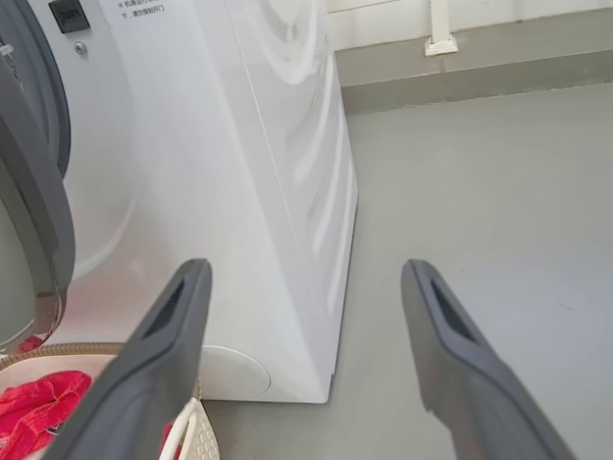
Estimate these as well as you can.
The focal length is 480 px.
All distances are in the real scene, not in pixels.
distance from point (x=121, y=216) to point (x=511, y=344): 49.2 centimeters
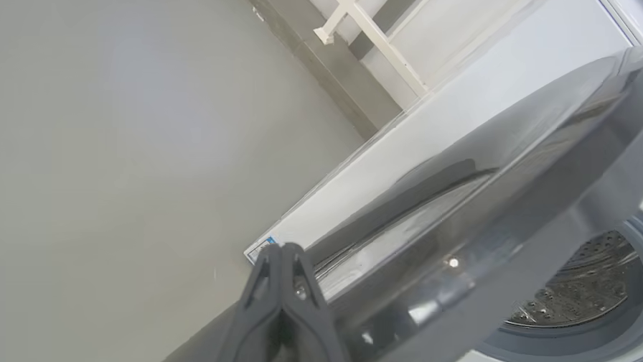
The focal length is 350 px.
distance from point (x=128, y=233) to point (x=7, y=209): 21.2 centimeters
